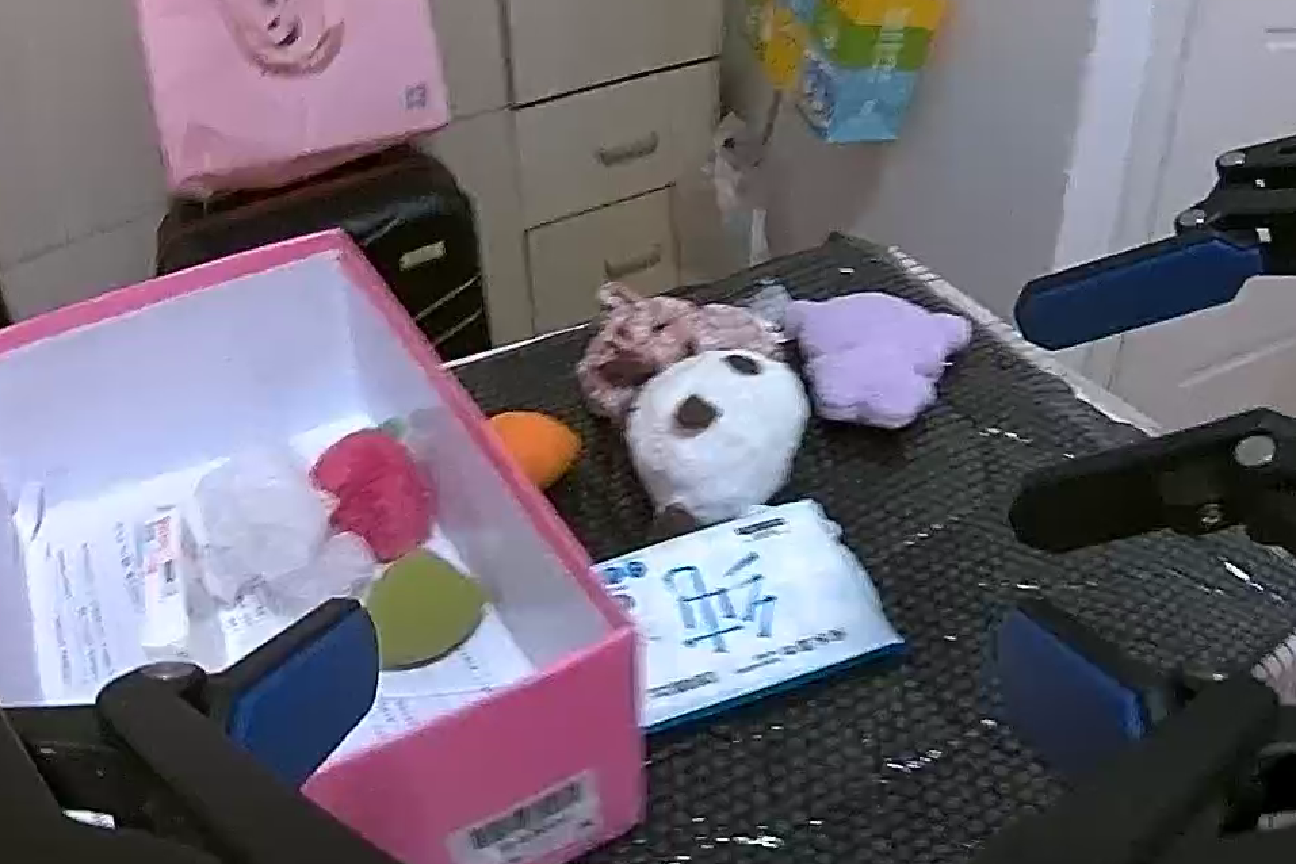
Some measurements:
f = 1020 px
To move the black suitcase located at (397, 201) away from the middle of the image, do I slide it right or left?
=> left
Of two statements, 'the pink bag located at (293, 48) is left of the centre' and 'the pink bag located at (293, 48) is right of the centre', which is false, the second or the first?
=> the second
